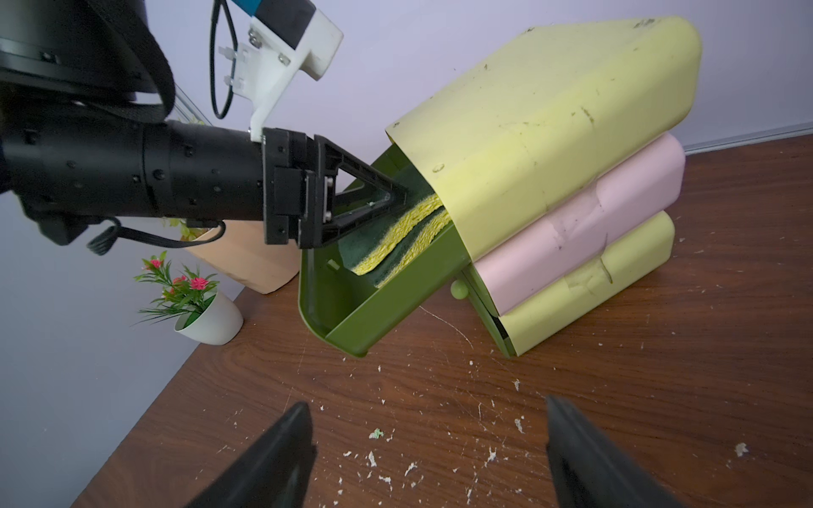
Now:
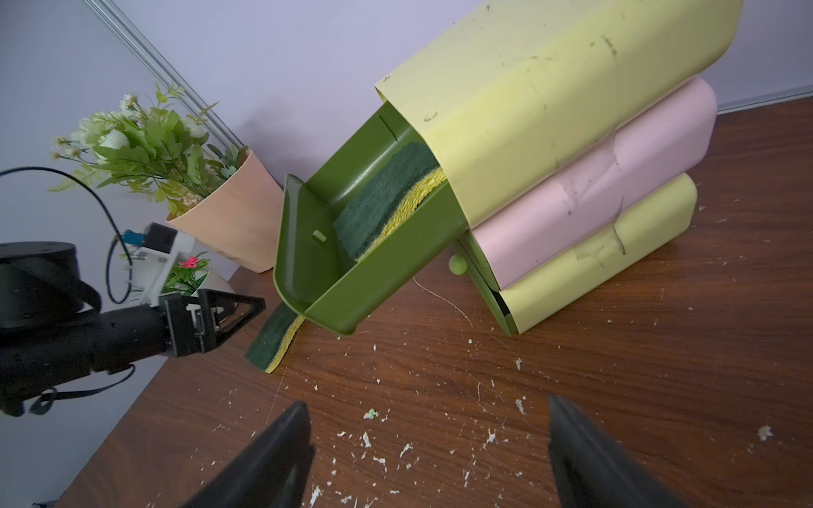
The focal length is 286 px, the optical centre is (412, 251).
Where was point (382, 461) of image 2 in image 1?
[388, 480]
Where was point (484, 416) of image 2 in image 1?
[485, 435]
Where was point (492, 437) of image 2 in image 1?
[492, 455]
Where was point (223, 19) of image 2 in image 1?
hidden
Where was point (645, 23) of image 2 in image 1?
[616, 97]
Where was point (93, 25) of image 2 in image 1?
hidden
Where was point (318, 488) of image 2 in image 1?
[324, 507]
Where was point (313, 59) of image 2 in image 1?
[323, 96]
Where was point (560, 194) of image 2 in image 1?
[551, 231]
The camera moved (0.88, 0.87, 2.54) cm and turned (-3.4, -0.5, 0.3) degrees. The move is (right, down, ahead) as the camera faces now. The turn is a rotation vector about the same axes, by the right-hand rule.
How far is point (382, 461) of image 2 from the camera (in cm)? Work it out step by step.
Match in image 1: (388, 480)
Lens distortion: small, but non-square pixels can throw off triangulation
Depth by eye ≈ 29.0 cm
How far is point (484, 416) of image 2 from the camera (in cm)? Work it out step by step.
Match in image 1: (485, 435)
Lens distortion: small, but non-square pixels can throw off triangulation
Depth by eye ≈ 27.8 cm
